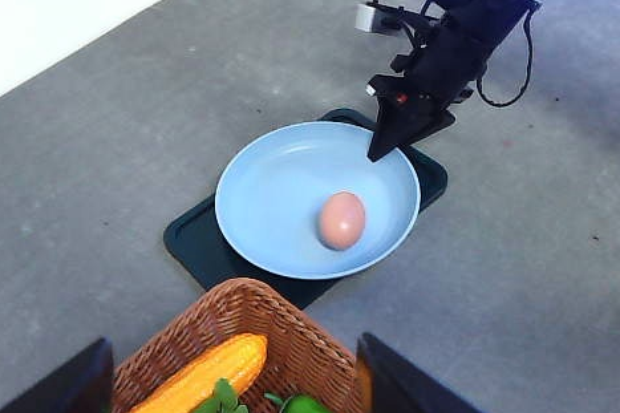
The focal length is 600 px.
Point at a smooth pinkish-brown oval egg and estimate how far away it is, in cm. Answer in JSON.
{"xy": [343, 213], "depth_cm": 58.9}
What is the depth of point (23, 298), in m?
0.614
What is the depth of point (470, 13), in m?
0.512
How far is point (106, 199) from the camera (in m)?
0.684
